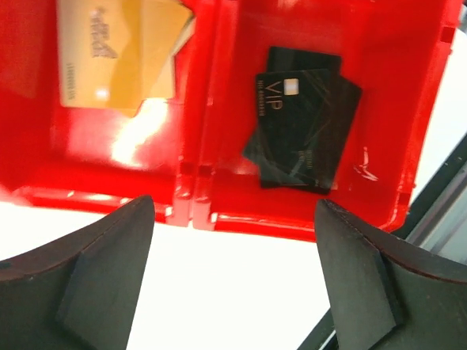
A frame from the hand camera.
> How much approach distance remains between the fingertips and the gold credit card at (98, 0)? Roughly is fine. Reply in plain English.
15 centimeters or so.
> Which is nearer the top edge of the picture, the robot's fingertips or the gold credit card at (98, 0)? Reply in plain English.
The gold credit card at (98, 0) is closer to the top edge than the robot's fingertips.
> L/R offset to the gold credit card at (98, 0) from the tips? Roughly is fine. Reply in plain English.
9 centimeters left to line up with the gold credit card at (98, 0).
